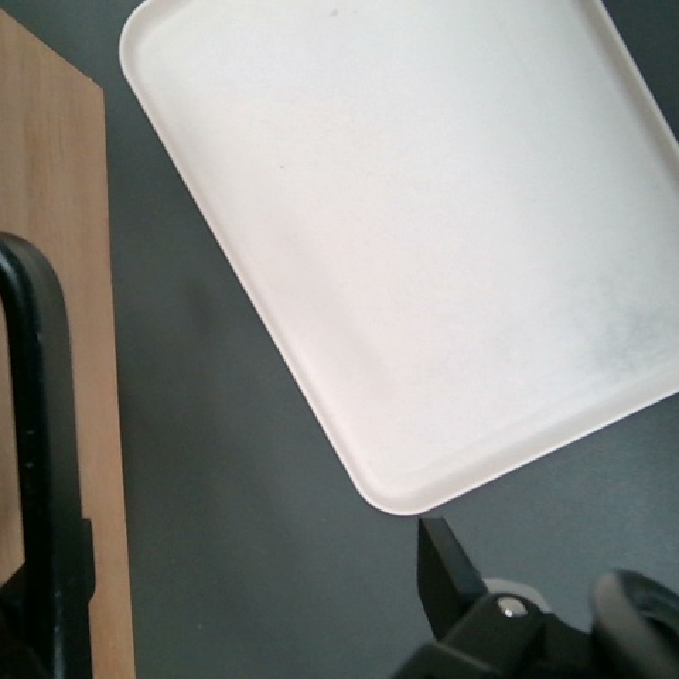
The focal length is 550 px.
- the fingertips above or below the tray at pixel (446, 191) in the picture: below
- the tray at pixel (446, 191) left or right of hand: right
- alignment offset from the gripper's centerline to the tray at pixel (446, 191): 11.0 cm to the right, 12.2 cm up
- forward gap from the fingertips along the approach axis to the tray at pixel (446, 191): 20.8 cm
